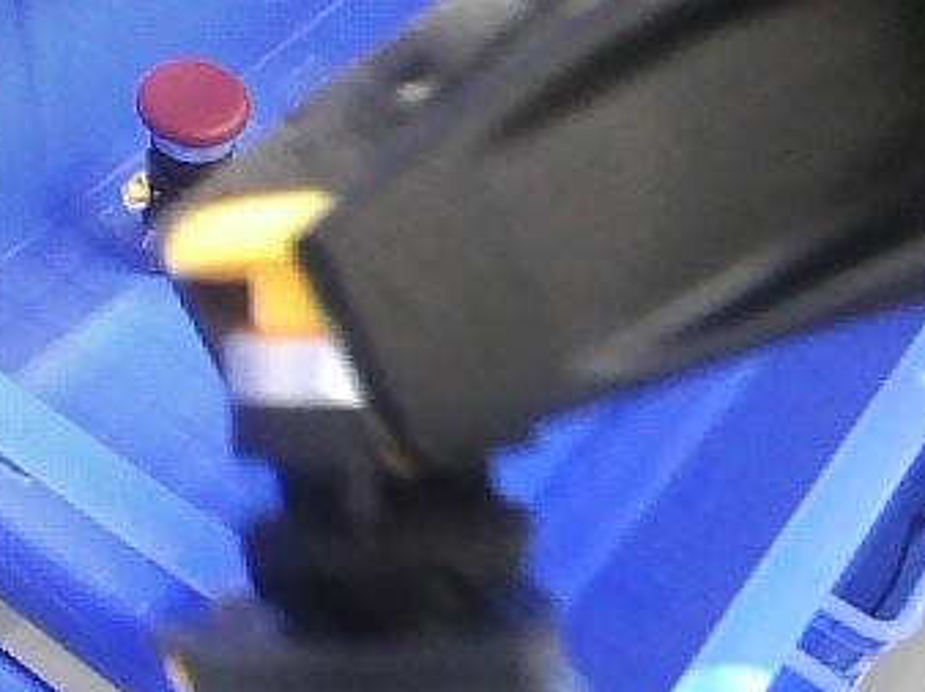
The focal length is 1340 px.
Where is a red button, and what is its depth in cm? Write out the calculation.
Pixel: (195, 102)
Edges: (138, 105), (250, 105)
Size in pixels = 250 - 138 = 112 px
Real size ≈ 3.7 cm
Distance from the camera = focal length × real size / size in pixels = 1340 × 3.7 / 112 = 44.3 cm
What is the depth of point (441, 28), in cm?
14.1
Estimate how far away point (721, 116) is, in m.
0.11
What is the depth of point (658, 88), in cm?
10.5
